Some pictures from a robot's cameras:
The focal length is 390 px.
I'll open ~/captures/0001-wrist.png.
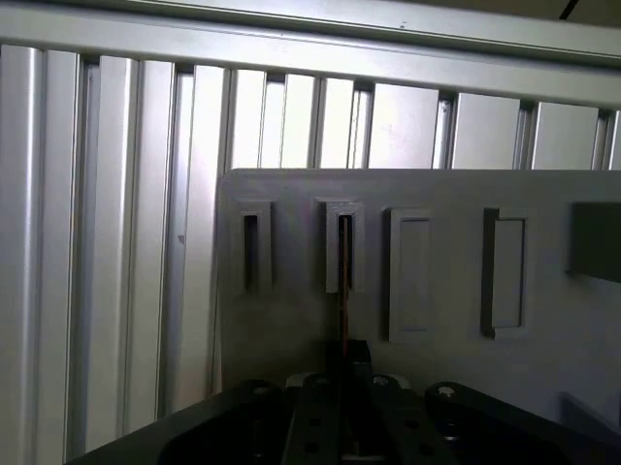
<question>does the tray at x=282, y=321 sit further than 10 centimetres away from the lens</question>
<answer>yes</answer>
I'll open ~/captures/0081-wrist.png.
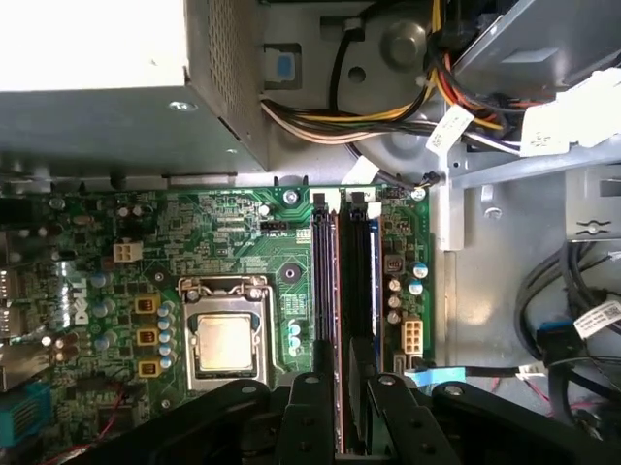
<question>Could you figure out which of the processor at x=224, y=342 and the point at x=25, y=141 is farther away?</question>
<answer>processor at x=224, y=342</answer>
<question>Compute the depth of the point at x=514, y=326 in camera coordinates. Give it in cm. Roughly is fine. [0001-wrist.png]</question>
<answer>17</answer>
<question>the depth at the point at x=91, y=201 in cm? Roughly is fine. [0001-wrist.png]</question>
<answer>17</answer>
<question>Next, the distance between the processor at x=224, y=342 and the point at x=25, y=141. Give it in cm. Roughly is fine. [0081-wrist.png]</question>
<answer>14</answer>
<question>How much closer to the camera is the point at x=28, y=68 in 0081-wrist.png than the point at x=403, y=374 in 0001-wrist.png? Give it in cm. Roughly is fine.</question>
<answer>10</answer>
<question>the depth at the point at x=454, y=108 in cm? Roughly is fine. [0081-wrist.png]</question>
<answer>18</answer>
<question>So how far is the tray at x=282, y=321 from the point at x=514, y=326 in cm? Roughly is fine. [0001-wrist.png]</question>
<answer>10</answer>
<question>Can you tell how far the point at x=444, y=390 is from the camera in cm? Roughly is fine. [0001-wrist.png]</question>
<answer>11</answer>
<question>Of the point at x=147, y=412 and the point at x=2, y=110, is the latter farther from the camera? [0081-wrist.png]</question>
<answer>no</answer>
